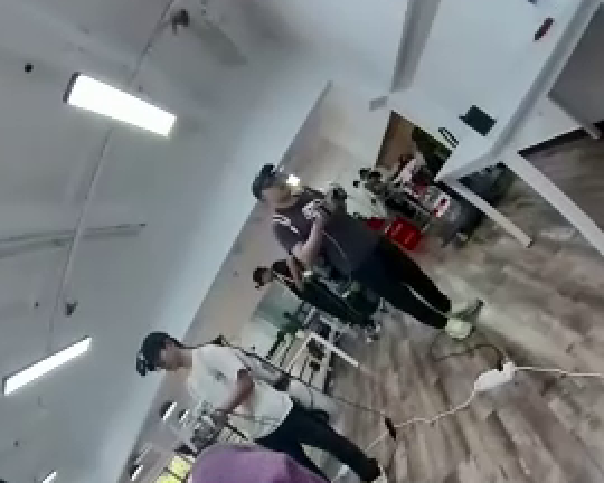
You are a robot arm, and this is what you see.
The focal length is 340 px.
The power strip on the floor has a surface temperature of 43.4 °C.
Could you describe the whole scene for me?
This is a tilted view of an indoor workspace with white walls, a wood-look floor and bright lights overhead. Three people with dark headgear are standing around, with cables running near them. White tables and assorted equipment fill the space around and behind them.
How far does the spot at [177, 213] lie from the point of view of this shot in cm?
398 cm
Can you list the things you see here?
I can see three people wearing dark headgear, white tables, ceiling lights, a power strip with a white cord, a red container and something purple at the bottom edge.
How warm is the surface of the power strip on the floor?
The power strip's surface is at 43.4 °C.
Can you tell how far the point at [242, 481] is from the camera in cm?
15 cm
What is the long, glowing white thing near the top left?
A ceiling light.
